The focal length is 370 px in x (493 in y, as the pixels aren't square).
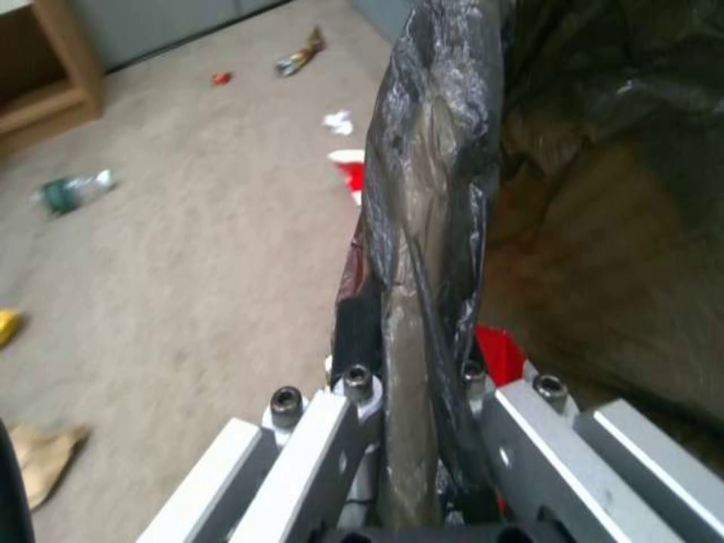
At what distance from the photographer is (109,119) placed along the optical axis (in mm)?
1210

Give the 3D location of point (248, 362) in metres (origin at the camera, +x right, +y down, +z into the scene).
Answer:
(-0.186, 0.105, 0.616)

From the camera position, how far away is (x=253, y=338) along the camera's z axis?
640 mm

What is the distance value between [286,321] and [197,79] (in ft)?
3.124

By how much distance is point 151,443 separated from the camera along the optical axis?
562 millimetres

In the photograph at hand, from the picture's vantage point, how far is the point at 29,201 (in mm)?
1017

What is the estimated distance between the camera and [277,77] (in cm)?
119.4

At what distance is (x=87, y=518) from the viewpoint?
20.47 inches

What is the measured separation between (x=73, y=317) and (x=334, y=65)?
0.875 m

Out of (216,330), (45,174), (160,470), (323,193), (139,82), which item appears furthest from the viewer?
(139,82)

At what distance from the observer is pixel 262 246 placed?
76.5 cm

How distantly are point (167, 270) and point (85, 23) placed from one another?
3.651 feet

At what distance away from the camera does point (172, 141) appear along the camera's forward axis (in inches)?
42.29

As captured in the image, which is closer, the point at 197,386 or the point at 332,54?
the point at 197,386

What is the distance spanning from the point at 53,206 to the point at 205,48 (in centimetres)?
72.5

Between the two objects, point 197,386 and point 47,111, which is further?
point 47,111

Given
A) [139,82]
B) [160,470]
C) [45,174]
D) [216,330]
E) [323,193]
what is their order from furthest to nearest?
[139,82], [45,174], [323,193], [216,330], [160,470]

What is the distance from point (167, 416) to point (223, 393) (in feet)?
0.292

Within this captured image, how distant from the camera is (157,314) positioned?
0.709 meters

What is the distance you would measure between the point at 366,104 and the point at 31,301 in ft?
2.815

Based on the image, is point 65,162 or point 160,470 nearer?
point 160,470

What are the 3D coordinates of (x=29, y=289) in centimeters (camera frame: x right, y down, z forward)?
(-73.8, 1.9, 81.9)

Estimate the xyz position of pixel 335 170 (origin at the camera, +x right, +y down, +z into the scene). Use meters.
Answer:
(-0.059, -0.191, 0.874)
